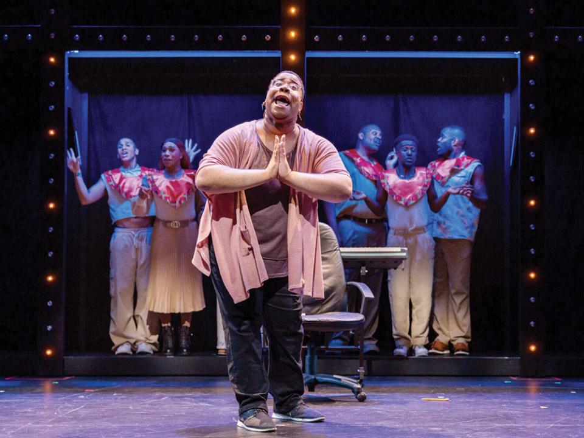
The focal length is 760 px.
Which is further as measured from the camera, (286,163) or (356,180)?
(356,180)

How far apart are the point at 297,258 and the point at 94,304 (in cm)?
356

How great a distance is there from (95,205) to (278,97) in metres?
3.47

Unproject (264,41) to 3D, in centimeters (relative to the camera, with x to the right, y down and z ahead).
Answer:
(-21, -136, 584)

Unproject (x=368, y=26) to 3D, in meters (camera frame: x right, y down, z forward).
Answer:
(0.59, -1.49, 5.89)

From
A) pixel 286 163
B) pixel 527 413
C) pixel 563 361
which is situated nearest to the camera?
pixel 286 163

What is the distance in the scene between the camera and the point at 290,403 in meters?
3.64

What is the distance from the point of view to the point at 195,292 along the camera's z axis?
20.1 ft

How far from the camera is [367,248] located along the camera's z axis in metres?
5.32

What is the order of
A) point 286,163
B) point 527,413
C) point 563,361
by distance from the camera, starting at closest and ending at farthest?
point 286,163 < point 527,413 < point 563,361

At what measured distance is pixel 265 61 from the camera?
21.4 ft

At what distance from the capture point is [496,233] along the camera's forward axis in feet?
21.4

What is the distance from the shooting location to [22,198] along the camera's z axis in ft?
21.2

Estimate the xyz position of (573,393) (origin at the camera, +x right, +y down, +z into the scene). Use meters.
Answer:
(1.76, 1.09, 4.76)

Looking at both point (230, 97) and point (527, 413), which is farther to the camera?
point (230, 97)

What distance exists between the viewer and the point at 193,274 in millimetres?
6148

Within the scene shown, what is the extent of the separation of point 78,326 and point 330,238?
8.50 feet

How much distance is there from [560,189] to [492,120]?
0.82 metres

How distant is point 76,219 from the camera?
641 cm

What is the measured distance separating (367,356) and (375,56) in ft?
7.73

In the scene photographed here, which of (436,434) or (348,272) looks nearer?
(436,434)

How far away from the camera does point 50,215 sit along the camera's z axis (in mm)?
5773

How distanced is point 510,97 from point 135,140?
126 inches
